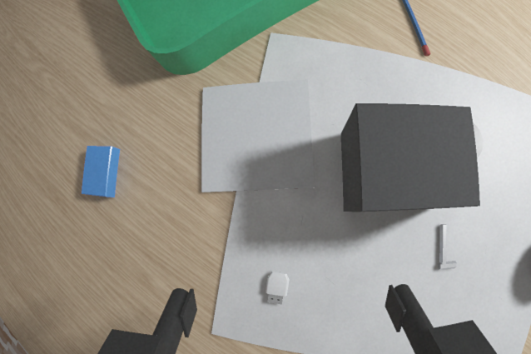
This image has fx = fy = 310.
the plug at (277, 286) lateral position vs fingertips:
0.6 cm left.
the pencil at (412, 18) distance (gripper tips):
33.0 cm.
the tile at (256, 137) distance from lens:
30.5 cm.
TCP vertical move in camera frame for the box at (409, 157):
Up.
